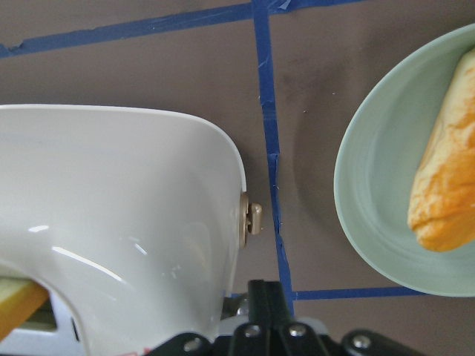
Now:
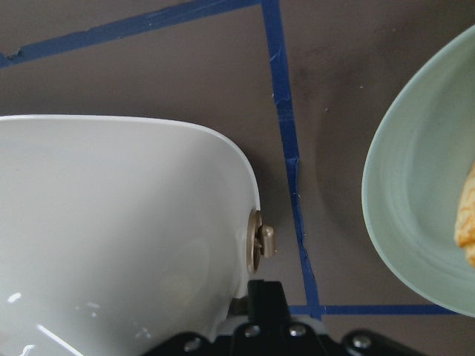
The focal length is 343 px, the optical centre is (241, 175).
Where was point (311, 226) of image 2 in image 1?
[287, 216]
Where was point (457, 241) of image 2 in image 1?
[410, 224]
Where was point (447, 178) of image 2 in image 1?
[401, 173]
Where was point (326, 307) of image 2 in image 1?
[297, 292]
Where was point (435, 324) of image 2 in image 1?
[390, 305]
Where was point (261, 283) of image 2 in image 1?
on the gripper
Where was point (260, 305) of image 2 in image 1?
on the gripper
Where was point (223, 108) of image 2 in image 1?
[215, 107]
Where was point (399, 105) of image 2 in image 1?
[365, 108]
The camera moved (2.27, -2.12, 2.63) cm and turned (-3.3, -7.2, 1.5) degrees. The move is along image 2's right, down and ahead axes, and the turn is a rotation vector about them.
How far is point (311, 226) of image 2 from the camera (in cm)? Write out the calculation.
Match in image 1: (287, 216)
Lens distortion: small
Corrected for the turn = (287, 216) rotated by (3.3, 7.2, -1.5) degrees = (332, 195)
Disparity in y = 195 − 226 = -31 px
Pixels from centre = 195 − 175 = 20 px
Depth = (focal length × move down − pixels from centre × move ahead) / disparity = (343 × (-2.12) − 20 × 2.63) / (-31) = (-727.16 − 52.6) / (-31) = -779.76 / (-31) = 25.2 cm
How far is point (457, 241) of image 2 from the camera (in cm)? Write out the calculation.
Match in image 1: (410, 224)
Lens distortion: small
Corrected for the turn = (410, 224) rotated by (3.3, 7.2, -1.5) degrees = (467, 202)
Disparity in y = 202 − 241 = -39 px
Pixels from centre = 202 − 175 = 27 px
Depth = (focal length × move down − pixels from centre × move ahead) / disparity = (343 × (-2.12) − 27 × 2.63) / (-39) = (-727.16 − 71.01) / (-39) = -798.17 / (-39) = 20.5 cm
